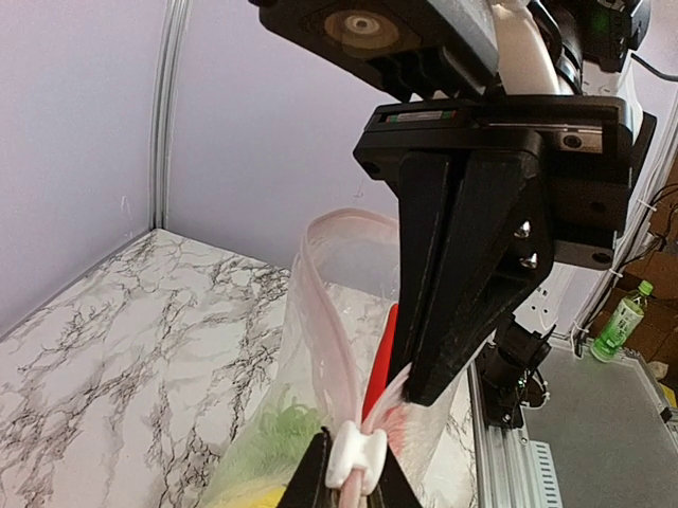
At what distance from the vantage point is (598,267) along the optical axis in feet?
0.382

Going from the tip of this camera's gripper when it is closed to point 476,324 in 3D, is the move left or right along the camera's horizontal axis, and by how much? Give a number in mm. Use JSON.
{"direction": "right", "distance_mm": 43}

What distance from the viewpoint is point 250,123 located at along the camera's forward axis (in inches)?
25.42

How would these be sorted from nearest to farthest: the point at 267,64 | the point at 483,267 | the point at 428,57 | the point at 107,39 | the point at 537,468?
1. the point at 428,57
2. the point at 483,267
3. the point at 537,468
4. the point at 107,39
5. the point at 267,64

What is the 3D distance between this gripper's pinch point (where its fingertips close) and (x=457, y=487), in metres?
0.385

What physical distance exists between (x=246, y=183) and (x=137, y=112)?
27.8cm

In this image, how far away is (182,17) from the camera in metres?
0.558

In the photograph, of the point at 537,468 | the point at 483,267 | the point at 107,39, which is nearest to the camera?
the point at 483,267

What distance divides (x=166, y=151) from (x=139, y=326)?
407mm

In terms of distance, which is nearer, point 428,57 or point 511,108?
point 428,57

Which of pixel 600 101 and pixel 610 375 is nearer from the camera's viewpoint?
pixel 600 101

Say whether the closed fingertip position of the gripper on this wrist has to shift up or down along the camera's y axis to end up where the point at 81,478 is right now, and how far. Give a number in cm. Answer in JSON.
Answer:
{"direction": "down", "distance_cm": 18.0}

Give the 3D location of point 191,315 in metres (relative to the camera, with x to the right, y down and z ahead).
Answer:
(-0.249, 0.089, 0.538)

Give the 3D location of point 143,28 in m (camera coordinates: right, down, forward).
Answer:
(-0.383, -0.442, 0.505)

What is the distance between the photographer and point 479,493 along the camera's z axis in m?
0.362

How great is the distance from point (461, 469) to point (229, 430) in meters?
0.297

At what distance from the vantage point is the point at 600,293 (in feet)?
2.114

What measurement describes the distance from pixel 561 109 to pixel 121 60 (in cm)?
69.7

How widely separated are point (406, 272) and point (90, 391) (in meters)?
0.459

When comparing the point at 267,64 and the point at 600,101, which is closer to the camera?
the point at 600,101

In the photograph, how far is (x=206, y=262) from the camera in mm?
675

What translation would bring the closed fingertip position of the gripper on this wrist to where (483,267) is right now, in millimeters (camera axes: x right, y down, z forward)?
(37, -51, 2)

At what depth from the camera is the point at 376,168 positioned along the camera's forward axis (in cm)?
13.6

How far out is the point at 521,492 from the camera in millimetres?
366

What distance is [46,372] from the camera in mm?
352

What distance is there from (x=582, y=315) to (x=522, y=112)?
0.778 m

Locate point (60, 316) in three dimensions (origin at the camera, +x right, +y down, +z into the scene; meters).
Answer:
(-0.453, 0.089, 0.441)
